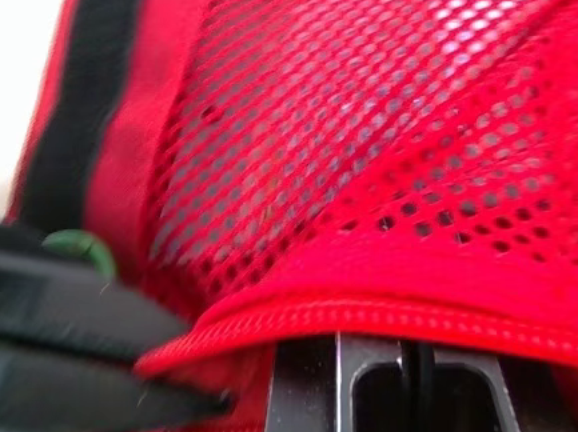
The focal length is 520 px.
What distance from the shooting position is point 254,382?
0.08 m

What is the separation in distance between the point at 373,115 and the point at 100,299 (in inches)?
2.13

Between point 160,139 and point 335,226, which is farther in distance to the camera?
point 160,139

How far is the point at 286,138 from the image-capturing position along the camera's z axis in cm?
9.9

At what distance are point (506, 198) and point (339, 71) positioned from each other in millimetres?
44

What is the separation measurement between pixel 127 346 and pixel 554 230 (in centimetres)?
6.1

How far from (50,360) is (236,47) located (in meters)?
0.07

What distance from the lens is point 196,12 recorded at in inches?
4.94

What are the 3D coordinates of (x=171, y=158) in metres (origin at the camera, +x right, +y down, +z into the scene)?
(-0.024, -0.012, 0.112)

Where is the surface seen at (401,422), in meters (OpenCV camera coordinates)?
(0.014, 0.025, 0.064)

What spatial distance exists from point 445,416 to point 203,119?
75mm

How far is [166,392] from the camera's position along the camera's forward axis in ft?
0.25

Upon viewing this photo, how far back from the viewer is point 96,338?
0.07 meters

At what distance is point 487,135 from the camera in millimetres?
82

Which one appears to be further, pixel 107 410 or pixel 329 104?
pixel 329 104

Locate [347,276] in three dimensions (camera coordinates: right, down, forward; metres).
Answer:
(0.007, 0.007, 0.065)

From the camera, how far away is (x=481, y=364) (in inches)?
2.26

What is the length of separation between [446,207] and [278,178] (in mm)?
34

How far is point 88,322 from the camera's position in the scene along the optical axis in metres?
0.07

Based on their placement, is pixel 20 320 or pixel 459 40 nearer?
pixel 20 320

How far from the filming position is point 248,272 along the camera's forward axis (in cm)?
9.3
